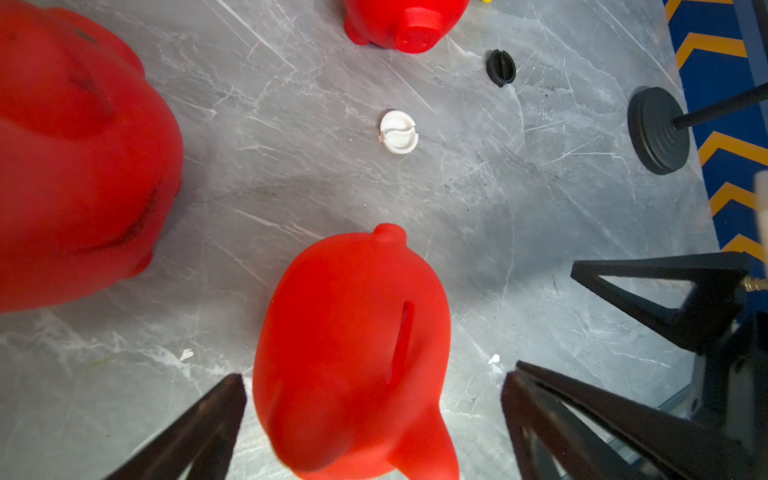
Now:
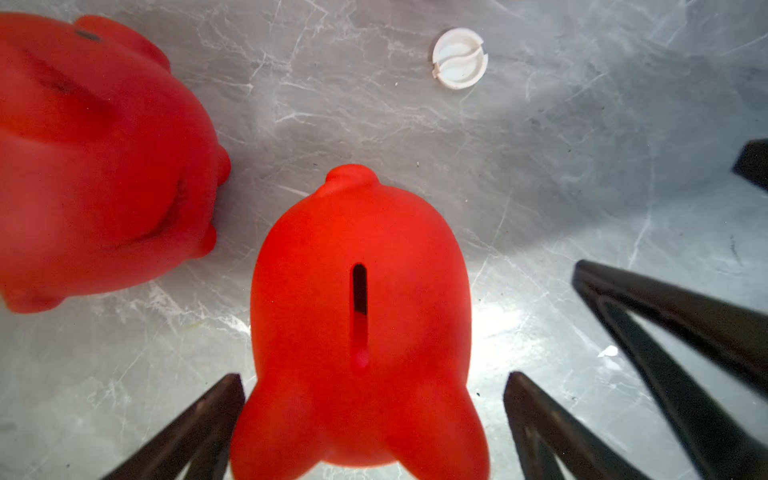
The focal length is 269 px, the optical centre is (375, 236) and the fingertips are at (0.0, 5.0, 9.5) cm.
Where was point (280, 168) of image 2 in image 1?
[237, 193]
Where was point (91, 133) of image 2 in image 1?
[86, 131]
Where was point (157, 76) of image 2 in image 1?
[145, 88]
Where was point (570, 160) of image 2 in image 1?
[467, 216]
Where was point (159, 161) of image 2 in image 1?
[142, 170]
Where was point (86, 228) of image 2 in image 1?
[63, 225]
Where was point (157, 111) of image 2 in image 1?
[146, 121]
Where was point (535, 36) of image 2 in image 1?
[446, 128]
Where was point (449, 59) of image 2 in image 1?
[391, 130]
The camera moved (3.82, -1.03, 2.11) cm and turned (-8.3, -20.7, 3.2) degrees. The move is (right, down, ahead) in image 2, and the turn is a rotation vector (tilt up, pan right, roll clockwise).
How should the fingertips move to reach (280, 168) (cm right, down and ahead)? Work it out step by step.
Same point in image 1: (237, 193)
Lens distortion: small
Corrected for the turn = (237, 193) rotated by (8.3, 20.7, -3.2) degrees = (339, 163)
Shift in x = 339 − 280 = 59 px
Pixels from centre = 339 − 375 = -36 px
Depth = (focal length × move right − pixels from centre × move ahead) / shift = (269 × 3.82 − (-36) × 2.11) / 59 = (1027.58 − (-75.96)) / 59 = 1103.54 / 59 = 18.7 cm
Right of the camera ≈ -6.6 cm
Down from the camera ≈ -4.4 cm
From the fingertips = (right, down, depth) − fingertips = (-6.6, -4.4, 18.7) − (0.0, 5.0, 9.5) = (-6.6, -9.4, 9.2) cm
Between the fingers? no
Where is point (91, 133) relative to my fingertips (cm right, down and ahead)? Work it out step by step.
Same point in image 1: (86, 131)
Lens distortion: small
Corrected for the turn = (86, 131) rotated by (8.3, 20.7, -3.2) degrees = (228, 128)
Shift in x = 228 − 91 = 137 px
Pixels from centre = 228 − 375 = -147 px
Depth = (focal length × move right − pixels from centre × move ahead) / shift = (269 × 3.82 − (-147) × 2.11) / 137 = (1027.58 − (-310.17)) / 137 = 1337.75 / 137 = 9.8 cm
Right of the camera ≈ -10.3 cm
Down from the camera ≈ -3.5 cm
From the fingertips = (right, down, depth) − fingertips = (-10.3, -3.5, 9.8) − (0.0, 5.0, 9.5) = (-10.3, -8.5, 0.3) cm
Between the fingers? no
